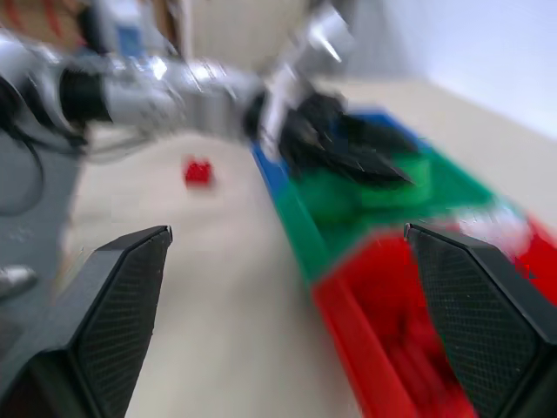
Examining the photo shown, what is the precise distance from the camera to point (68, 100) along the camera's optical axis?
0.283 m

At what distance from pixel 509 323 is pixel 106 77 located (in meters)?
0.313

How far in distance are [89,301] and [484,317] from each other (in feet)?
0.246

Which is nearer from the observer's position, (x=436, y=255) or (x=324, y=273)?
(x=436, y=255)

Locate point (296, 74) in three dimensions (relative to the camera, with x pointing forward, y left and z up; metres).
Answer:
(0.263, -0.018, 0.102)

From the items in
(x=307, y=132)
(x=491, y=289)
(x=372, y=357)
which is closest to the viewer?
(x=491, y=289)

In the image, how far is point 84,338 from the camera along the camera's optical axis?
0.184 ft

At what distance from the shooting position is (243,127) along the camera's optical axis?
293 millimetres

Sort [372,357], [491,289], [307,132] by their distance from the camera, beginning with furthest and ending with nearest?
[307,132] > [372,357] > [491,289]

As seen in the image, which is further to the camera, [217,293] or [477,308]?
[217,293]

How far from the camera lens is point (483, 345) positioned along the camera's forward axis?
0.068 metres

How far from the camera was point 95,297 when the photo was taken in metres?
0.062

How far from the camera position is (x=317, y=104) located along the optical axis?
0.281 metres

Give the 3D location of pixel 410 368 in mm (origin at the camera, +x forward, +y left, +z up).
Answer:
(210, -85, -100)

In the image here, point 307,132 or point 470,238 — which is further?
point 307,132

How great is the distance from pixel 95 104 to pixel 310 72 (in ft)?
0.587

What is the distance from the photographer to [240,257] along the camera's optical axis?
321 mm

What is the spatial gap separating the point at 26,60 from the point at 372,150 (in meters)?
0.287

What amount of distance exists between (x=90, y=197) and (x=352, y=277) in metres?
0.299

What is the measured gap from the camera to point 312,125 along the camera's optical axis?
0.275 m

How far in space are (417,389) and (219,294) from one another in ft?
0.517

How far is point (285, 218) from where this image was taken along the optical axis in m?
0.320

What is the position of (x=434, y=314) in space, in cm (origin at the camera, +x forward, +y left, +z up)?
(8.7, -4.1, -2.7)
